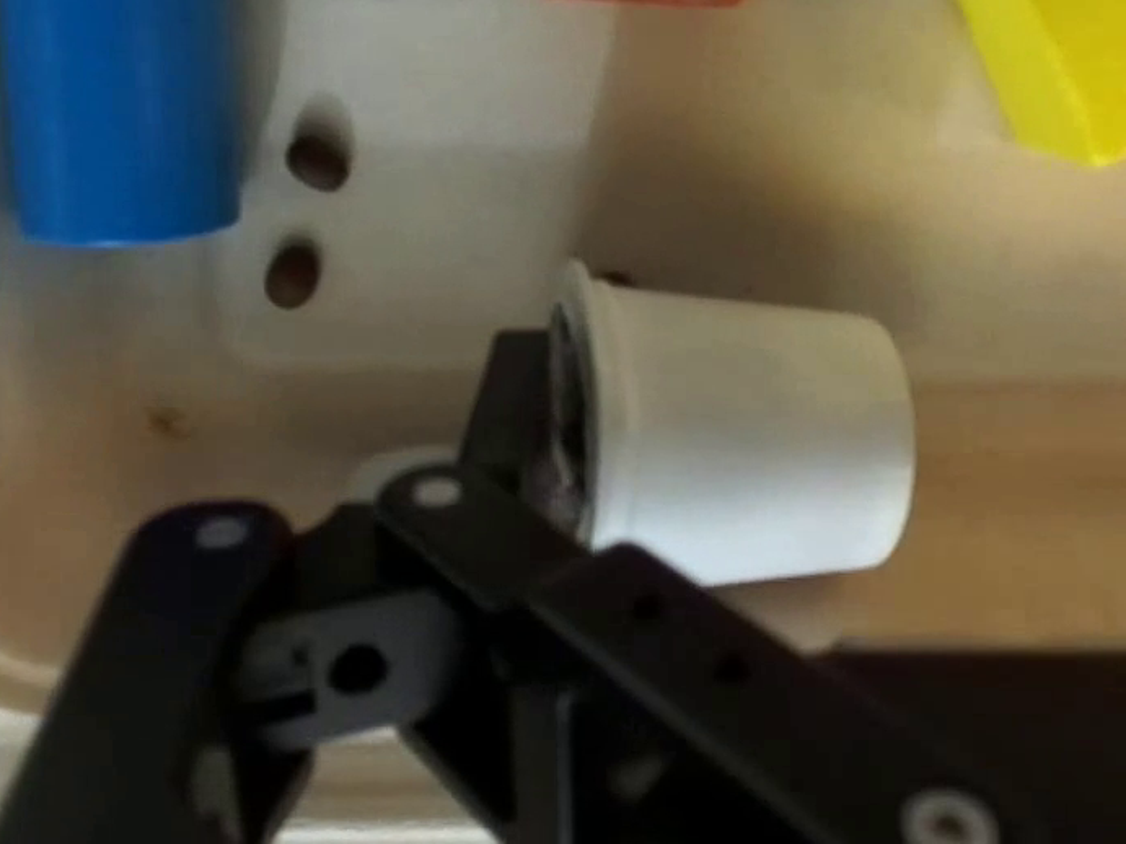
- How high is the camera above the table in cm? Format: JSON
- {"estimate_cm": 18.4}
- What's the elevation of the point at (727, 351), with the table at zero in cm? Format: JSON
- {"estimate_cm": 4.1}
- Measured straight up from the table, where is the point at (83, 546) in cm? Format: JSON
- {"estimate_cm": 2.2}
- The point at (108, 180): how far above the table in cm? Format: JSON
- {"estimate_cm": 2.5}
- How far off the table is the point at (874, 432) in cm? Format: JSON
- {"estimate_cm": 4.3}
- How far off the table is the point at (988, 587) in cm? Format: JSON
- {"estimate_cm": 2.2}
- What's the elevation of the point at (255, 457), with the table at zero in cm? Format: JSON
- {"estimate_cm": 0.0}
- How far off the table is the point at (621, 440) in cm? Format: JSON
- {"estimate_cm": 5.2}
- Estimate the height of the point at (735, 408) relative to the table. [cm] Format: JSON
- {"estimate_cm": 4.6}
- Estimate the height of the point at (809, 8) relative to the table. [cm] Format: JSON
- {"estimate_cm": 0.0}
